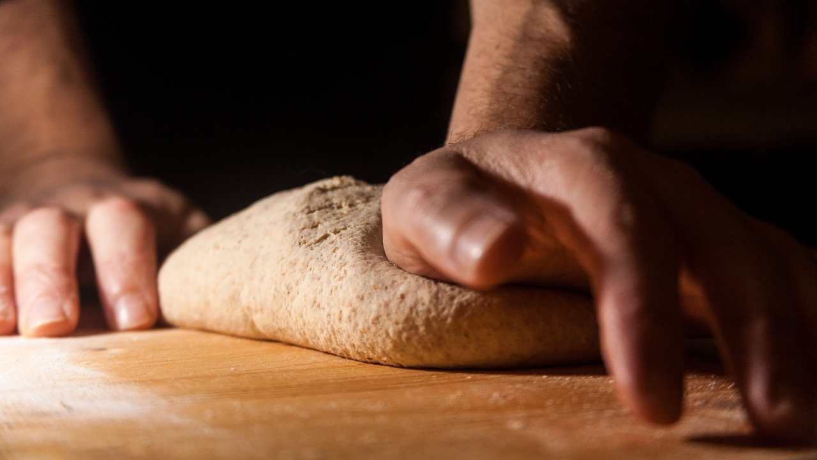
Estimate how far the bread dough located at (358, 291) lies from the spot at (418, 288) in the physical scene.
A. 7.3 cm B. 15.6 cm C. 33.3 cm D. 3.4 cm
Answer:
D
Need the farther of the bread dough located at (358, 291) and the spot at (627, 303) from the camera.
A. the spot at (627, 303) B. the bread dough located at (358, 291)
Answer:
B
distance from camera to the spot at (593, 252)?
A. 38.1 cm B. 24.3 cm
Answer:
A
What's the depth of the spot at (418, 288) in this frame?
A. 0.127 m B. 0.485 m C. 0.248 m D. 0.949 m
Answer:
B
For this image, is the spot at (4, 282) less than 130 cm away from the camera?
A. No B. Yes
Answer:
B
